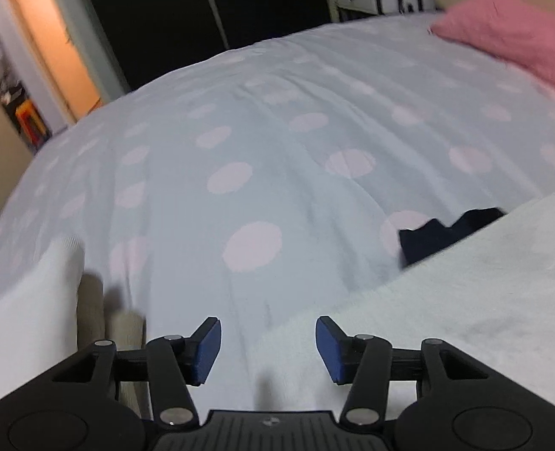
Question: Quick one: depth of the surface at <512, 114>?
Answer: I'd estimate 18.2 inches.

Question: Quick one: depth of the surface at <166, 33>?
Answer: I'd estimate 67.2 inches.

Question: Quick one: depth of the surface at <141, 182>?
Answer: I'd estimate 20.8 inches.

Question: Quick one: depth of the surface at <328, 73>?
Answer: I'd estimate 27.7 inches.

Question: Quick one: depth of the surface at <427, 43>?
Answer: I'd estimate 31.7 inches.

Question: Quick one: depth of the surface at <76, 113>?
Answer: I'd estimate 112.9 inches.

